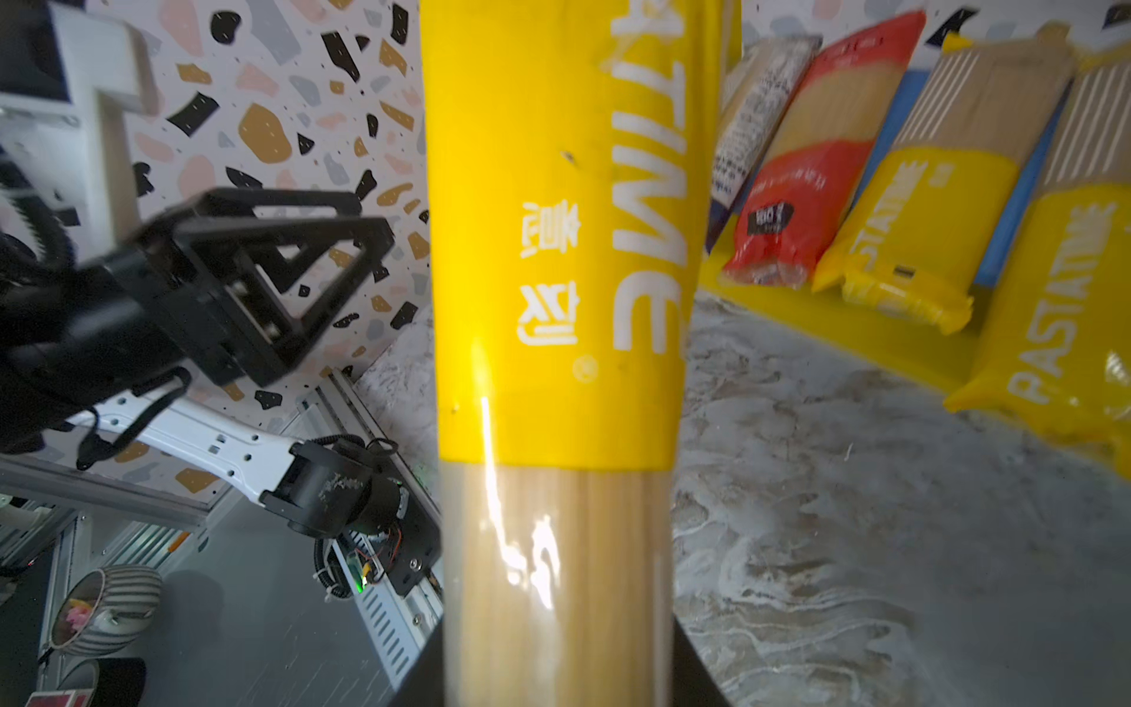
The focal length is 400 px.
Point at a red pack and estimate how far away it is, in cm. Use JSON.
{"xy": [807, 180], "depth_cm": 29.3}
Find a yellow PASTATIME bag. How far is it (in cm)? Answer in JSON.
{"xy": [905, 254], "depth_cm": 24.8}
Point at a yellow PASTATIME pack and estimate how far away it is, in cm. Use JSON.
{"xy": [571, 153], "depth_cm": 6.4}
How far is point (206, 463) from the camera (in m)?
0.37
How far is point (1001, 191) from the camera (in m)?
0.26
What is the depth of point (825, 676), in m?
0.29
